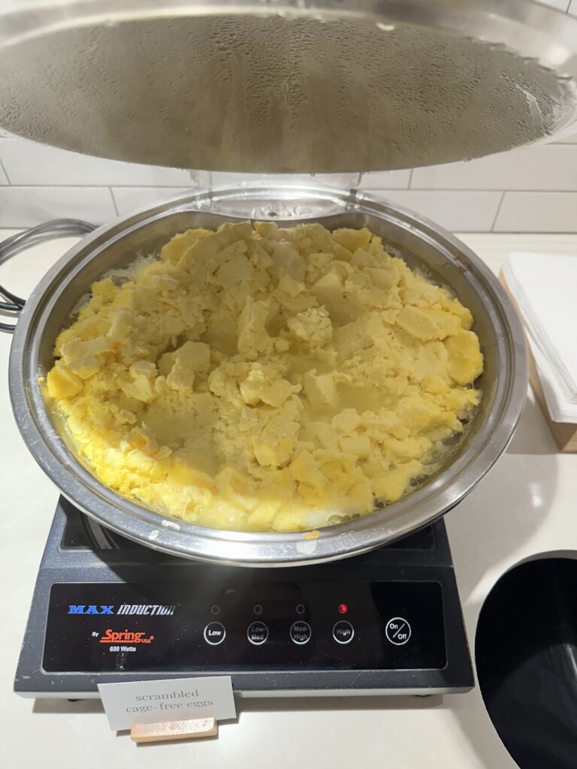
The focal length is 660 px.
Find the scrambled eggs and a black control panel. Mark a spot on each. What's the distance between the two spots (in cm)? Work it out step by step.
Scrambled eggs: at (264, 376), depth ~ 51.1 cm
Black control panel: at (246, 626), depth ~ 45.6 cm
Gap across the image ~ 17.3 cm
Depth gap = 51.1 - 45.6 = 5.5 cm
Total distance = sqrt(gap across the image**2 + depth gap**2) = sqrt(17.3**2 + 5.5**2) = 18.2 cm
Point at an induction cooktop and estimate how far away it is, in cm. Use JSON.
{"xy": [243, 618], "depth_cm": 45.7}
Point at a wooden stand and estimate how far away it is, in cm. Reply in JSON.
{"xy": [173, 731], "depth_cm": 45.8}
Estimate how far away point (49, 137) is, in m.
0.437
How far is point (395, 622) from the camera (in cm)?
46.2
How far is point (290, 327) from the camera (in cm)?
55.6
